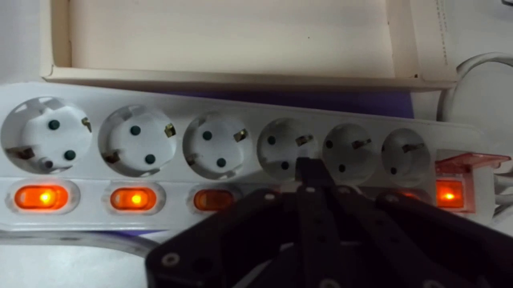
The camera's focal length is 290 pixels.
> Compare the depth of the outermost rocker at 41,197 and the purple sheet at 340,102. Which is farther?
The purple sheet, by depth.
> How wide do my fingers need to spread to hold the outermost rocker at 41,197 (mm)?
The outermost rocker at 41,197: about 14 mm.
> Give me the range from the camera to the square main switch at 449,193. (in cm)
I'd estimate 20.4 cm.
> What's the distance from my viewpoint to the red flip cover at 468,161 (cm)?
19.2 cm or so.
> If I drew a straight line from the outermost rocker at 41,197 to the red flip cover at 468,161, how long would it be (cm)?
I get 24.7 cm.
